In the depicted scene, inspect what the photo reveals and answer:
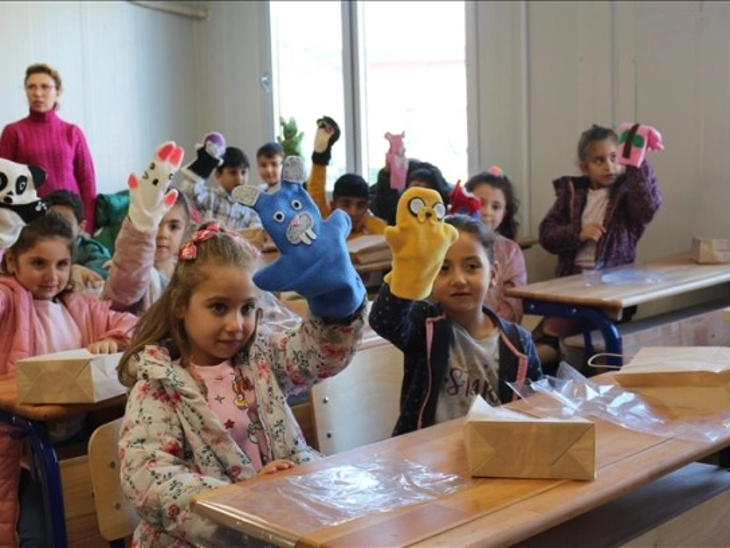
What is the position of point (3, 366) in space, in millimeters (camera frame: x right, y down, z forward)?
(-883, 225, 2423)

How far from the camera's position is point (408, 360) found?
2110 mm

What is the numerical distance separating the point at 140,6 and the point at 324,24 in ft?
4.41

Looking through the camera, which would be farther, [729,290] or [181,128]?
[181,128]

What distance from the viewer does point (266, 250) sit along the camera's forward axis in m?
3.91

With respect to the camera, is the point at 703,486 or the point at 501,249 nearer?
the point at 703,486

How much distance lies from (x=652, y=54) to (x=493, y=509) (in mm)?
3733

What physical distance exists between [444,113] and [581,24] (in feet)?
3.33

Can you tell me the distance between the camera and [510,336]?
210 cm

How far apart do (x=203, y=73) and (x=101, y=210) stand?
195 centimetres

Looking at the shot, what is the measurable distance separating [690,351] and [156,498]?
0.99 m

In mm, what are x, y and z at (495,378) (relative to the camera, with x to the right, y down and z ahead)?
(266, 212, 2069)

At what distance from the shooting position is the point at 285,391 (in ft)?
5.71

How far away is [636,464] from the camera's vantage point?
1.37m

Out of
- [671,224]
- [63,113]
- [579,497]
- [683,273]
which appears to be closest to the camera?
[579,497]

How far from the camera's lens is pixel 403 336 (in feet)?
6.66

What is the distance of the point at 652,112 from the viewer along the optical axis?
457cm

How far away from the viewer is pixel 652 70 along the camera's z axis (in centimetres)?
455

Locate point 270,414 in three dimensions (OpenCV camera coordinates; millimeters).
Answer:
(-157, 233, 1666)

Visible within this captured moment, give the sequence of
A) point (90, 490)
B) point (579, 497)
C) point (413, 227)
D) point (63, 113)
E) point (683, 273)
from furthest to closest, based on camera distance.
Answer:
point (63, 113), point (683, 273), point (90, 490), point (413, 227), point (579, 497)

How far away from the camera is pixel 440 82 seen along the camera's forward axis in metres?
5.56

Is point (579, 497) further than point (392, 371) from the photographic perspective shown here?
No

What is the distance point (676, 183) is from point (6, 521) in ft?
10.8
